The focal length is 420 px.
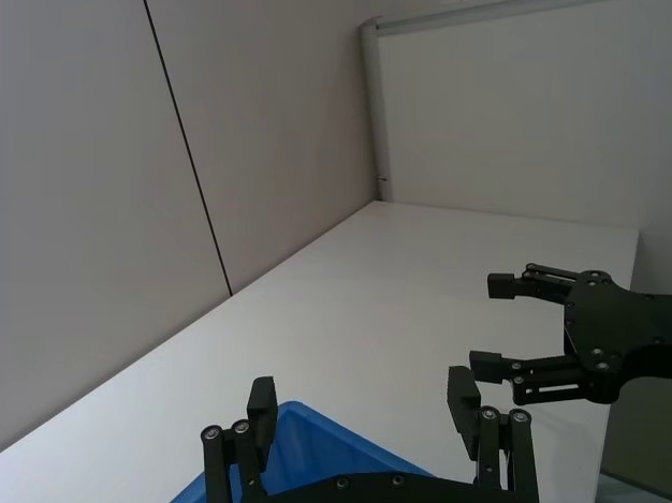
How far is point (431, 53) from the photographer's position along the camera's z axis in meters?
0.715

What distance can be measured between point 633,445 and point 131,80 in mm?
993

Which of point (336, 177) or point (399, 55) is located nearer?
point (399, 55)

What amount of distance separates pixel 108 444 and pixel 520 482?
41.9 cm

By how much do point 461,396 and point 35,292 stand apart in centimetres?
45.3

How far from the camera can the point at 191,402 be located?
18.09 inches

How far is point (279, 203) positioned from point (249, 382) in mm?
329

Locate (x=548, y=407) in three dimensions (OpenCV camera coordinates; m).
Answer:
(0.195, 0.143, 0.388)

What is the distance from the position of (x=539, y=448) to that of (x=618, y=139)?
0.481m

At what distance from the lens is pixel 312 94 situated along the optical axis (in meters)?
0.730

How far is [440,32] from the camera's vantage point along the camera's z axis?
0.691 metres

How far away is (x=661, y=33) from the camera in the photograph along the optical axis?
1.738 ft

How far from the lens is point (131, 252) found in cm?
51.8

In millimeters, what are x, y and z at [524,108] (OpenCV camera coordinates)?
(301, -228, 665)

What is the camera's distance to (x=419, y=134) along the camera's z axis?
31.36 inches

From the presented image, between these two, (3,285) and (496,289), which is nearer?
(496,289)

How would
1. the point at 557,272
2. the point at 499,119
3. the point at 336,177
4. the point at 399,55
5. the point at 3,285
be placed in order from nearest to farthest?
the point at 557,272 < the point at 3,285 < the point at 499,119 < the point at 399,55 < the point at 336,177

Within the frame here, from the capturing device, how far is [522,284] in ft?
0.960

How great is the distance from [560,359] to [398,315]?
33.1 centimetres

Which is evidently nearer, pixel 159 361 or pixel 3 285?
pixel 3 285

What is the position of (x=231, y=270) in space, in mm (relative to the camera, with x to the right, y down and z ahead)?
(-161, 30, 656)

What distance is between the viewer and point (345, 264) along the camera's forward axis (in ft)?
2.275

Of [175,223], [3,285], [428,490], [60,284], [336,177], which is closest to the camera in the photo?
[428,490]
